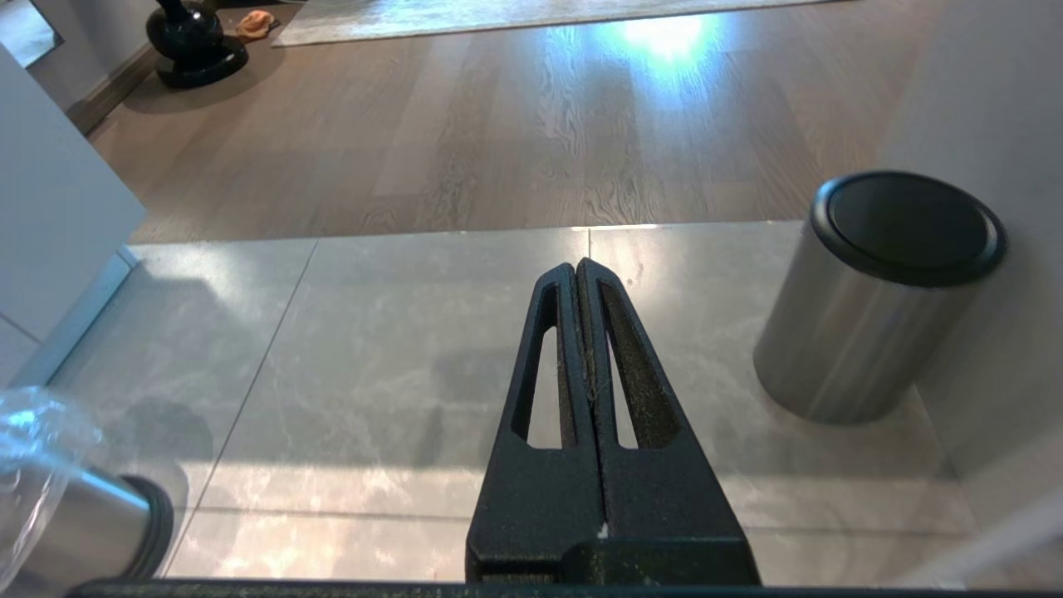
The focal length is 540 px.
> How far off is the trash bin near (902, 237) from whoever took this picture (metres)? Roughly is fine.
0.58
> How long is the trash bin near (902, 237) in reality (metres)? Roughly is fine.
0.33
